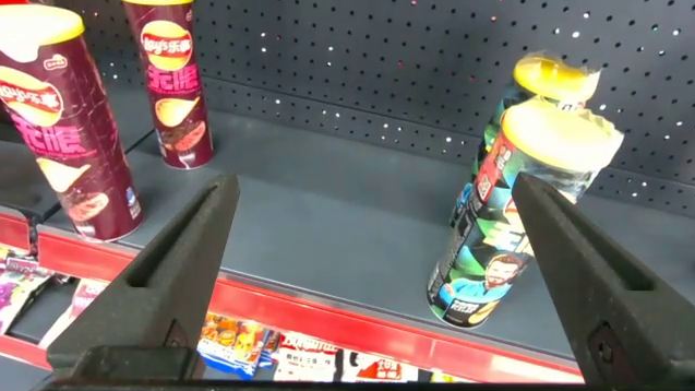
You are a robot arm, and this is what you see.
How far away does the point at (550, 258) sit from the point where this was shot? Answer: about 10.7cm
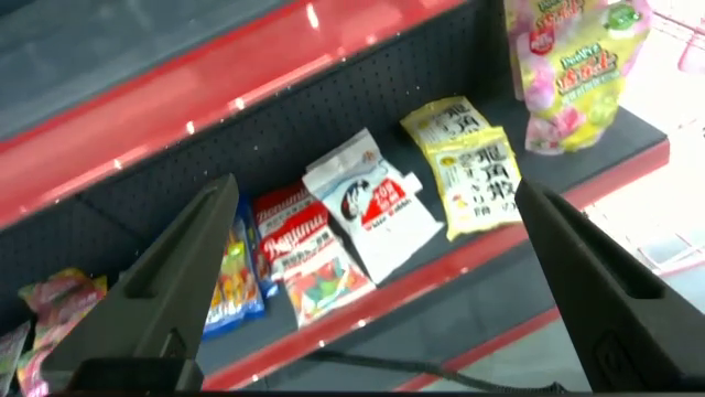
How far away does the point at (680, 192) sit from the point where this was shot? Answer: about 91.1cm
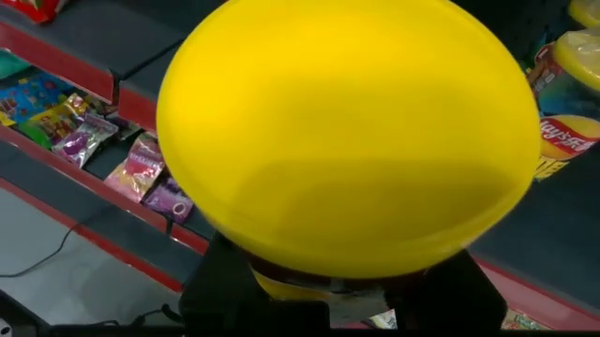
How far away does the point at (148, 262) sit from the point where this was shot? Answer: about 102.2cm
